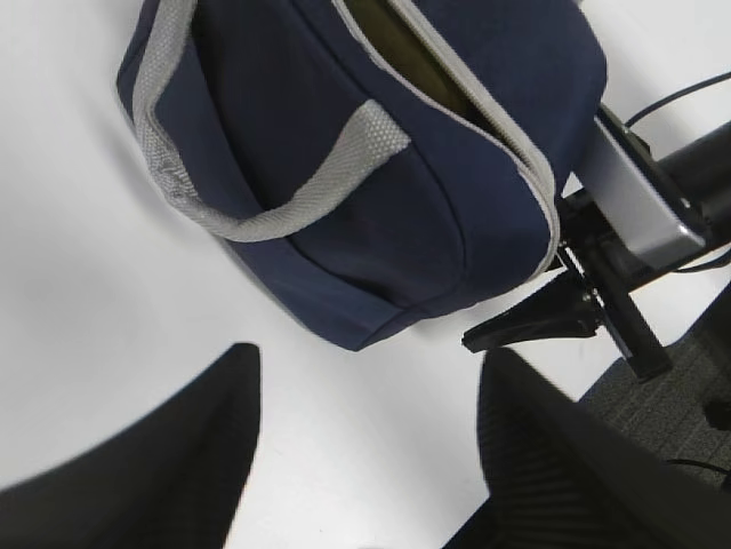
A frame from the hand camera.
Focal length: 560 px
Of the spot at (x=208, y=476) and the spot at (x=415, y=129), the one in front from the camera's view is the spot at (x=208, y=476).
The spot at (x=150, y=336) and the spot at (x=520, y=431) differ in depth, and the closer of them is the spot at (x=520, y=431).
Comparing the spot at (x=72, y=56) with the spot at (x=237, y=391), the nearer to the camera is the spot at (x=237, y=391).
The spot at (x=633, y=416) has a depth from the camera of 1.10 m.
